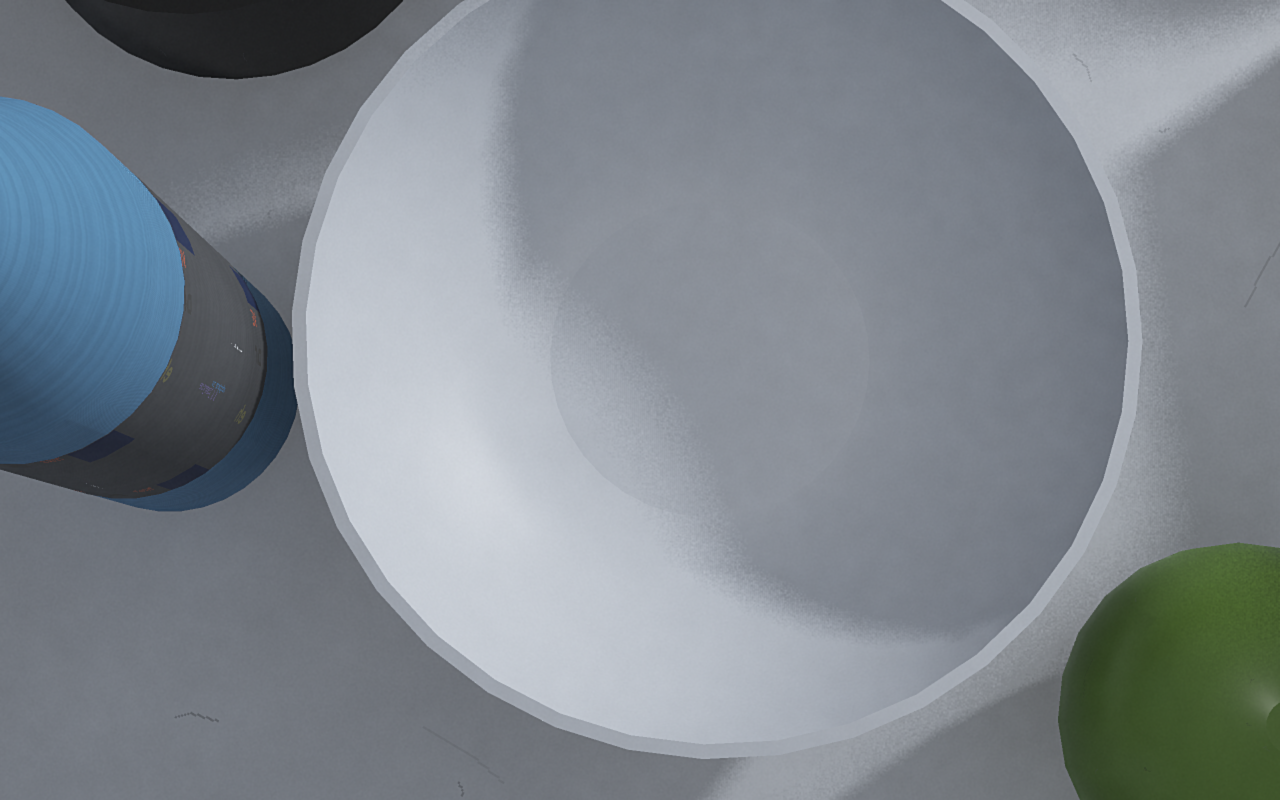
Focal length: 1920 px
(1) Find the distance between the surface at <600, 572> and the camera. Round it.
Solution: 0.44 m
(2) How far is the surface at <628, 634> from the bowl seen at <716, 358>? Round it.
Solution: 0.07 m
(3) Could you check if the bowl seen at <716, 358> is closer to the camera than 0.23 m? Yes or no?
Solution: no
